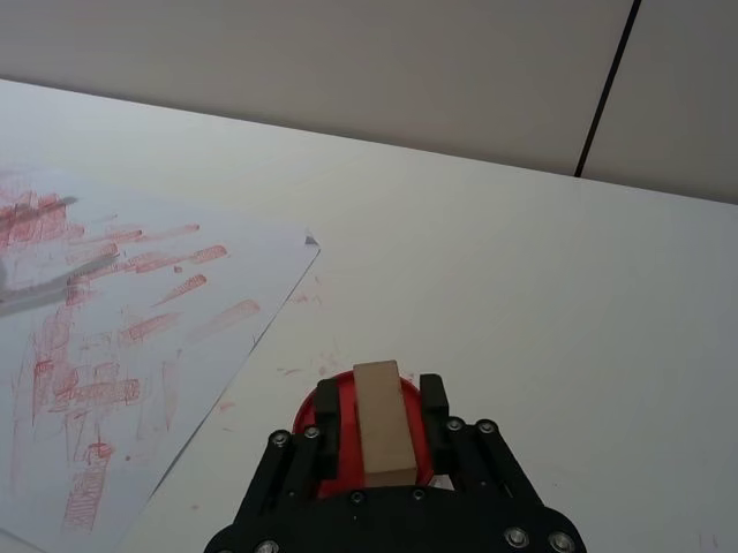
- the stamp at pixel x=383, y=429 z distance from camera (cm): 15
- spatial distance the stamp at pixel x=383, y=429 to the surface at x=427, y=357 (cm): 10
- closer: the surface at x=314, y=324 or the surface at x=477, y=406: surface at x=477, y=406
